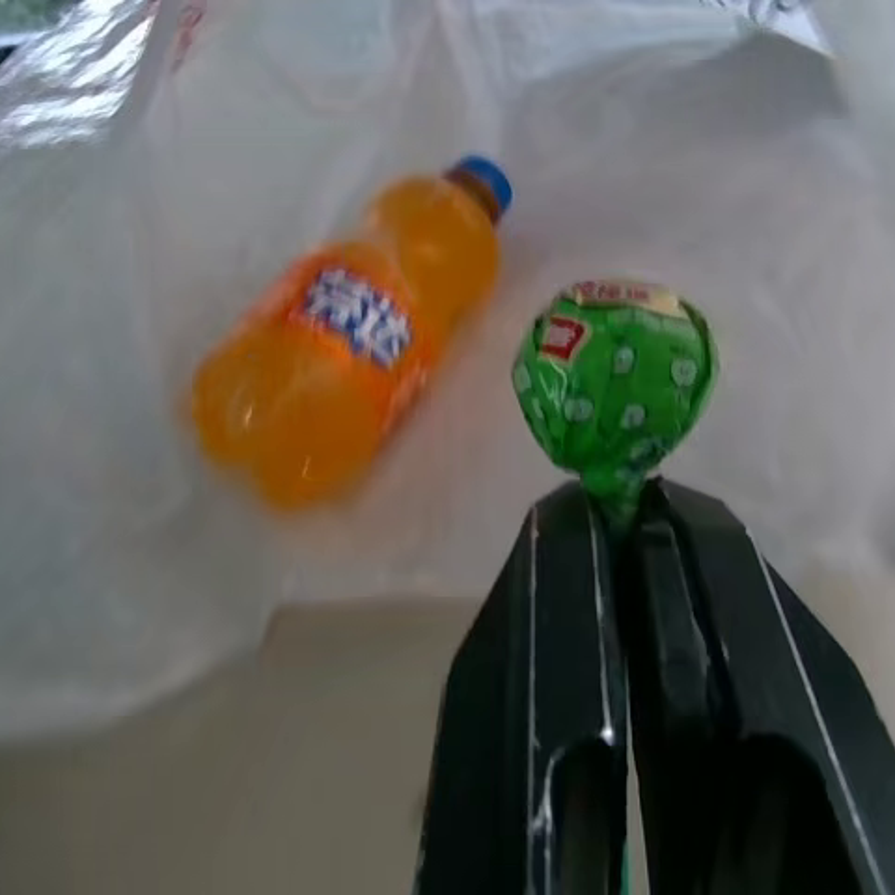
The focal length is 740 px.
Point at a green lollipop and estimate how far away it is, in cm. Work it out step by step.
Position in the image: (616, 379)
Edge pixels: (554, 462), (670, 291)
Size in the image = sqrt((670 - 554)^2 + (462 - 291)^2) = 207 px
Physical size: about 2.5 cm
Depth = focal length * physical size / size in the image = 740 * 2.5 / 207 = 8.9 cm
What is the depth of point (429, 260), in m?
0.236
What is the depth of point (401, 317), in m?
0.226
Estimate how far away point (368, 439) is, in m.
0.219
